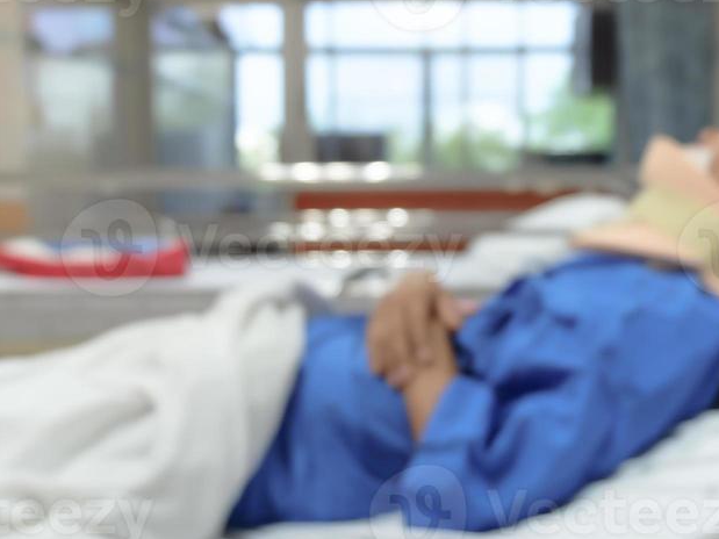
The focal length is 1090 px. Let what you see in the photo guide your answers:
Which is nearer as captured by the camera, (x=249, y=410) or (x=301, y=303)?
(x=249, y=410)

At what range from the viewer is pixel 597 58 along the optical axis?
12.9ft

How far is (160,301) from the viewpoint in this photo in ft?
8.37

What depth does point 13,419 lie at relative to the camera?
122 cm

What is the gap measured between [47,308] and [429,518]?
161 centimetres

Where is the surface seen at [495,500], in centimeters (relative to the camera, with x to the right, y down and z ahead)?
(14, 23, 109)

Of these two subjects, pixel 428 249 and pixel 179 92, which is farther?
pixel 179 92

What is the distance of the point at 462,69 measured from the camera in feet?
13.1

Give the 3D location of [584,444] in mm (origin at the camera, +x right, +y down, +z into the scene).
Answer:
(237, 184, 1129)

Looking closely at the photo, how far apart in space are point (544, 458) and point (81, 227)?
91.3 inches

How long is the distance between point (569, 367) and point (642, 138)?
2.94m

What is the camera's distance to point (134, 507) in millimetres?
1077

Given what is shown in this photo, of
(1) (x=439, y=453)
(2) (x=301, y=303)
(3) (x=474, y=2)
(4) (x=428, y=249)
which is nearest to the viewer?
(1) (x=439, y=453)

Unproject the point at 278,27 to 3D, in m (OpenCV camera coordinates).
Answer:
(-0.28, -0.86, 3.95)

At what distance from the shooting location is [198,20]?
4.05 metres

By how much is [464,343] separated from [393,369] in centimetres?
11

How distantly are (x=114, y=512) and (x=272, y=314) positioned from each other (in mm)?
413

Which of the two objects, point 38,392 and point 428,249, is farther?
point 428,249

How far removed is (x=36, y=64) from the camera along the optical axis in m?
3.84

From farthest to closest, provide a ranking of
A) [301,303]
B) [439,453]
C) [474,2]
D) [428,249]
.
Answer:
[474,2] → [428,249] → [301,303] → [439,453]

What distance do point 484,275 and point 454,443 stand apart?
4.11ft

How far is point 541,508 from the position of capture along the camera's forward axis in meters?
1.10

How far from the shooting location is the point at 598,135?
403 centimetres
